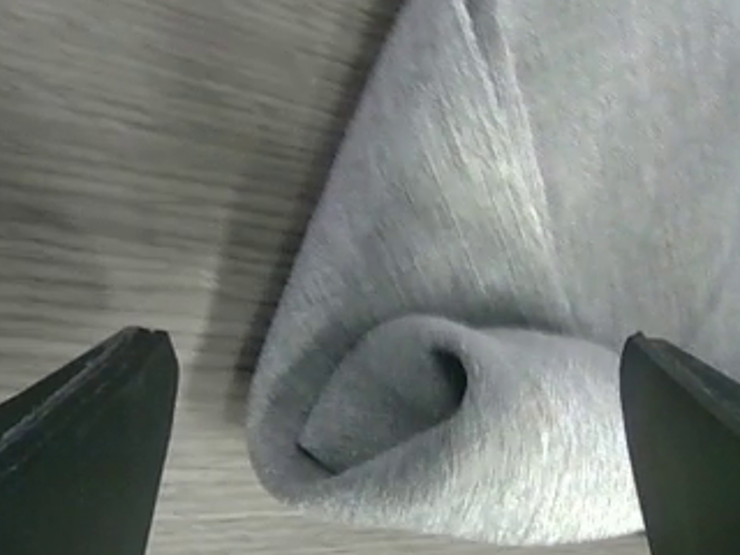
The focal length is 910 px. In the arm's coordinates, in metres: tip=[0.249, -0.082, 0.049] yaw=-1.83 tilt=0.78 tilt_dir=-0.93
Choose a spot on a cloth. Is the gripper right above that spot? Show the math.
Cloth: at (648, 112)
Spot straight below the gripper: (299, 288)
Error right in the image: about 0.094 m
Error up in the image: about 0.028 m
Image right, in the arm's axes = (cos(yaw), sin(yaw)) = (cos(-1.83), sin(-1.83)) = (-0.256, -0.967)
Image up, in the arm's axes = (-sin(yaw), cos(yaw)) = (0.967, -0.256)
Move = error right * image right + error up * image up = 0.094 * (-0.256, -0.967) + 0.028 * (0.967, -0.256) = (0.003, -0.098) m
Goal = tip + move = (0.249, -0.082) + (0.003, -0.098) = (0.252, -0.180) m
Distance to move = sqrt(0.003^2 + (-0.098)^2) = 0.098 m
Lined up (within 0.02 m)? 0.098 >= 0.02, so no
